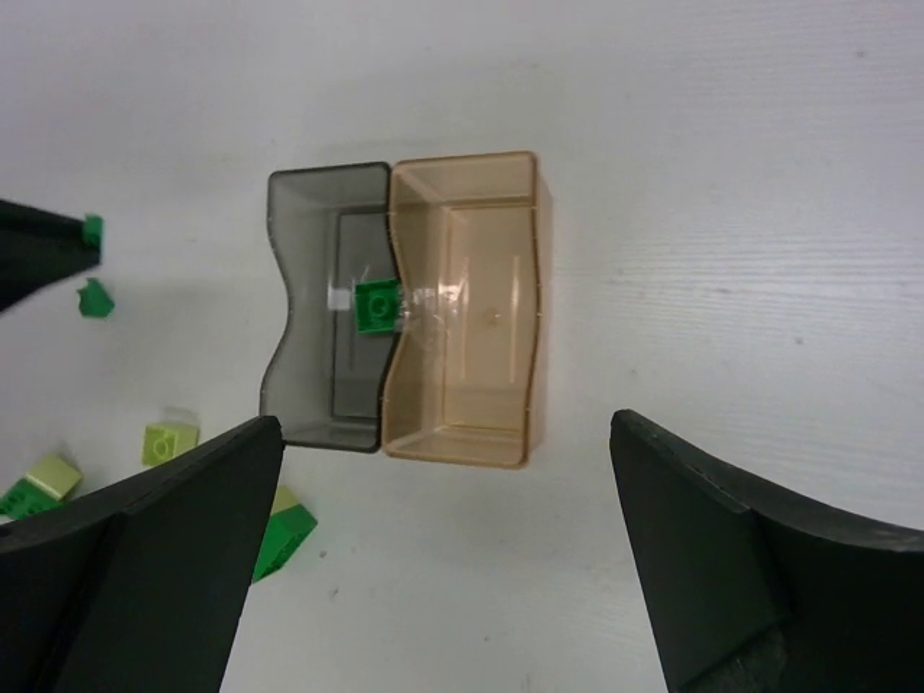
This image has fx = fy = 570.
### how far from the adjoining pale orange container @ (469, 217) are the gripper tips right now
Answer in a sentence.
The gap from the gripper tips to the adjoining pale orange container @ (469, 217) is around 24 cm.

